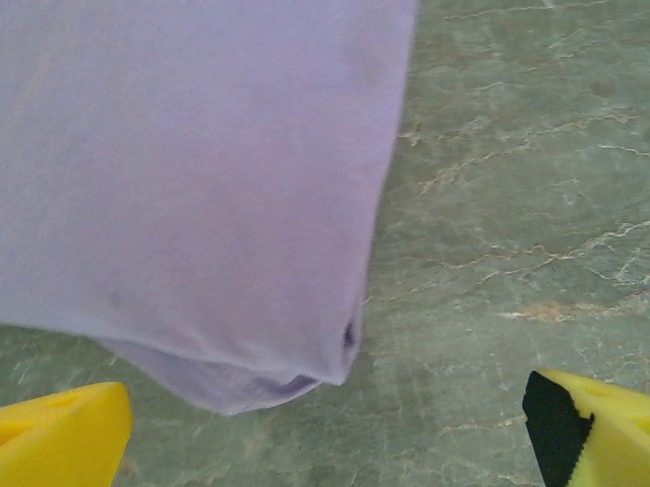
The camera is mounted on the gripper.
> camera to the T-shirt located at (193, 183) distance pls
(Unit: centimetres) Just the number.
16.6
> Which is the more faraway one, pixel (607, 233) or pixel (55, 427)?
pixel (607, 233)
> If I'm looking through this camera, how far away is pixel (54, 208), in centimetres? Just the number.
17.3
> Need depth of pixel (430, 255) from the camera. (Unit: centimetres) Just the number.
22.4
> Is pixel (173, 147) less than 40 centimeters from the camera? Write 1 for yes and 0 for no.
1
> is pixel (174, 158) further away than 9 centimeters from cam
Write 1 for yes and 0 for no.
1
